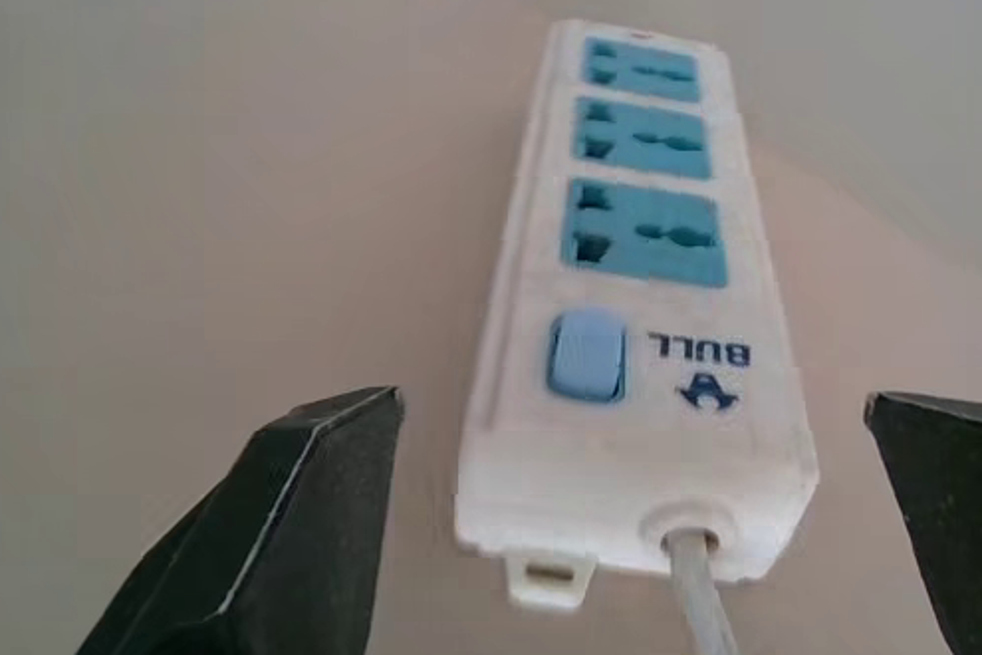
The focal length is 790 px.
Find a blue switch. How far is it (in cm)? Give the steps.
Location: (588, 336)
Endpoints: (550, 355), (625, 355)
Size in the image = 625 - 550 = 75 px
Physical size: about 1.3 cm
Depth = focal length * physical size / size in the image = 790 * 1.3 / 75 = 13.7 cm
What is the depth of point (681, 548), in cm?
12.7
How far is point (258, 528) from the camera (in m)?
0.06
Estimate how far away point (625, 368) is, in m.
0.13
